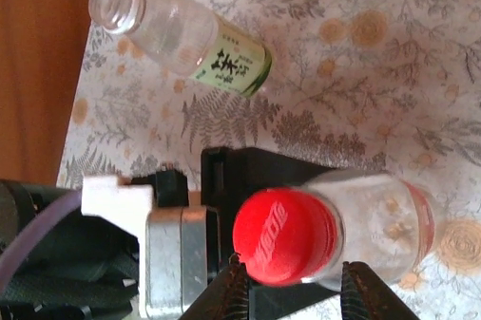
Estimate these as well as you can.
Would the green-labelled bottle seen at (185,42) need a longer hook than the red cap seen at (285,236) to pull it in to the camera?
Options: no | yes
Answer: yes
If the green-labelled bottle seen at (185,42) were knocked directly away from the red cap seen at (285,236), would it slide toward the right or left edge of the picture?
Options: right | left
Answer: left
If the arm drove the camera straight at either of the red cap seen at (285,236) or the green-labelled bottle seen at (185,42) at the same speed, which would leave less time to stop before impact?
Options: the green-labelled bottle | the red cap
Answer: the red cap
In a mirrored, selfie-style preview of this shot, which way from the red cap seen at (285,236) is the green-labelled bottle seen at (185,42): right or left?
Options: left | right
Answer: right
